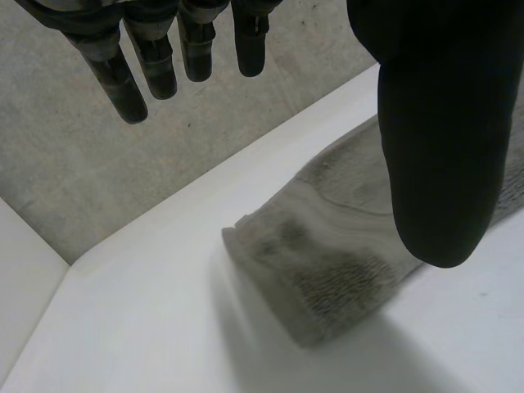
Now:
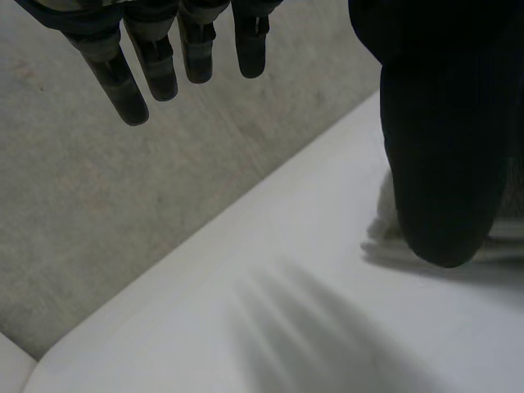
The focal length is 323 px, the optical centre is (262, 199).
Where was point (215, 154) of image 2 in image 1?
[248, 83]
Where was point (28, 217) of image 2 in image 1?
[63, 128]
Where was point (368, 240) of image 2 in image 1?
hidden
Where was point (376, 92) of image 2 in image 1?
hidden
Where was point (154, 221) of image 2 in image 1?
[182, 146]
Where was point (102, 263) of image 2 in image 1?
[131, 182]
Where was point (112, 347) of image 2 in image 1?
[141, 252]
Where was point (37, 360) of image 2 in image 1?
[69, 264]
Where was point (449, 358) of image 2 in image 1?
[488, 245]
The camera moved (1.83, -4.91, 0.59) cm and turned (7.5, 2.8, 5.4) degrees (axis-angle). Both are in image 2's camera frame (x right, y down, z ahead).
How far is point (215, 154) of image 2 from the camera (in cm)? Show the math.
Match in image 1: (248, 83)
Lens distortion: small
Without the rotation = (248, 83) rotated by (-7.5, -2.8, -5.4) degrees = (224, 131)
Parallax in y = 131 - 154 = -23 px
Pixels from centre = 131 - 199 = -68 px
Depth = (focal length * move down - pixels from centre * move ahead) / parallax = (323 * (-4.91) - (-68) * 0.59) / (-23) = (-1585.93 - (-40.12)) / (-23) = -1545.81 / (-23) = 67.2 cm
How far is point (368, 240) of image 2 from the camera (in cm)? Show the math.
Match in image 1: hidden, so can't triangulate
Estimated depth: about 30.3 cm
